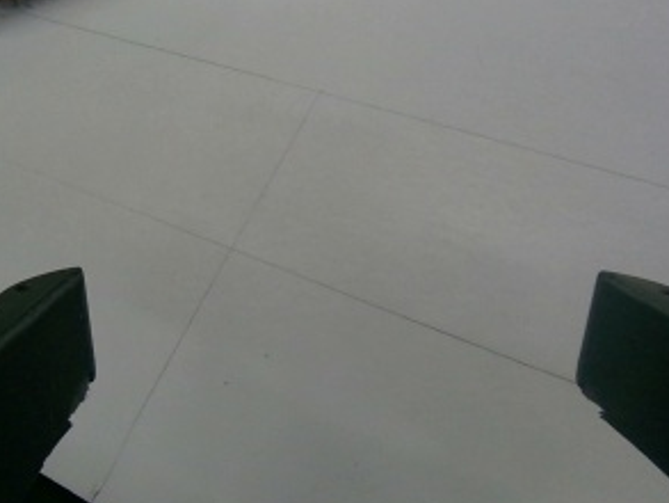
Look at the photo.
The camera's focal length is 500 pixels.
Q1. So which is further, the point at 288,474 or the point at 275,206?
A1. The point at 275,206.

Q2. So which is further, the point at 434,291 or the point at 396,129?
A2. The point at 396,129.

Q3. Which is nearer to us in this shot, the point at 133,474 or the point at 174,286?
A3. The point at 133,474.

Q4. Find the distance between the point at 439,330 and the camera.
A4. 0.196 m.

